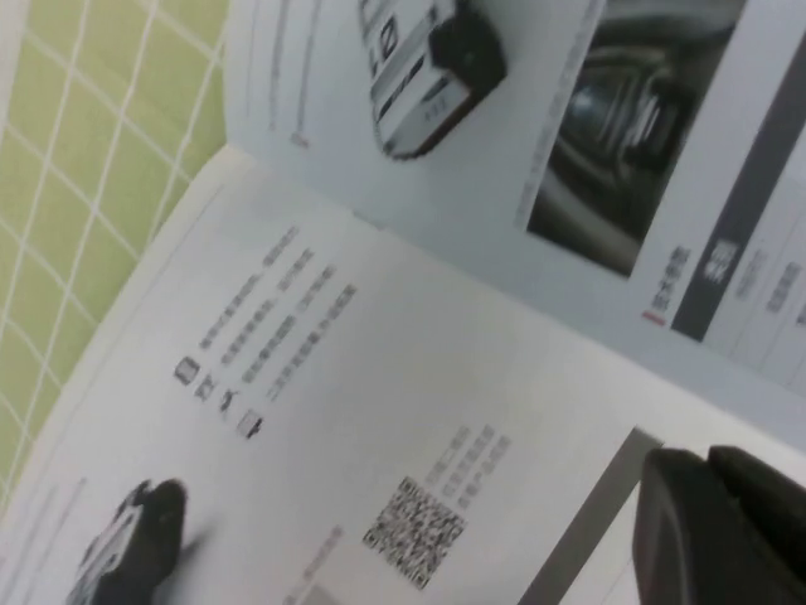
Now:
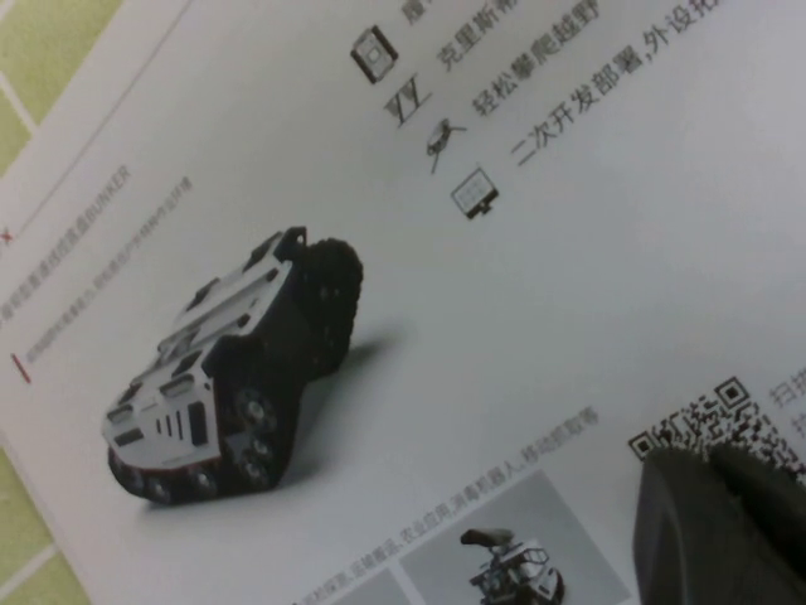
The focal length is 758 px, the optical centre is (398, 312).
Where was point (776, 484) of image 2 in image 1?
on the gripper
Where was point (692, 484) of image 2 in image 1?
on the gripper
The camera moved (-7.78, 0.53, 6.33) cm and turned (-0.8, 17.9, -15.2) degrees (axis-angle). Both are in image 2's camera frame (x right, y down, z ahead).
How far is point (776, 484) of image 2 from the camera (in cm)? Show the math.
Match in image 1: it moves with the camera, so can't triangulate
Depth ~ 9.6 cm
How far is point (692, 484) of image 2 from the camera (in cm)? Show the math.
Match in image 1: it moves with the camera, so can't triangulate
Depth ~ 9.6 cm
